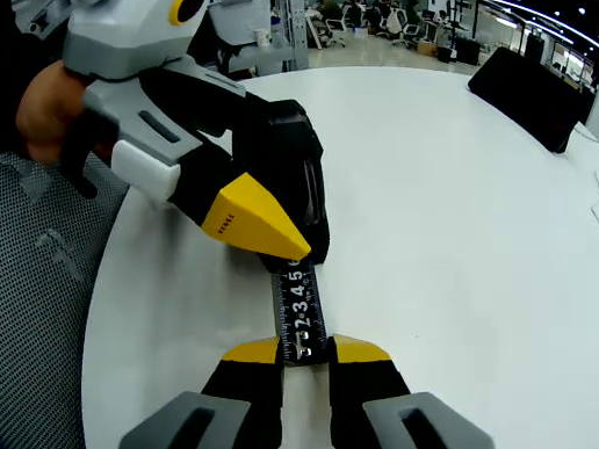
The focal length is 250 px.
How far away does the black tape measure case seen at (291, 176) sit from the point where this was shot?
From the lens, the black tape measure case seen at (291, 176) is about 11.4 cm away.

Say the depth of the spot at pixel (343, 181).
Along the camera's viewing axis, the spot at pixel (343, 181) is 20.1 cm out.

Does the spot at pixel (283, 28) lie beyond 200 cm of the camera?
no

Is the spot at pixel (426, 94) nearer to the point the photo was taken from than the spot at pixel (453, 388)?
no

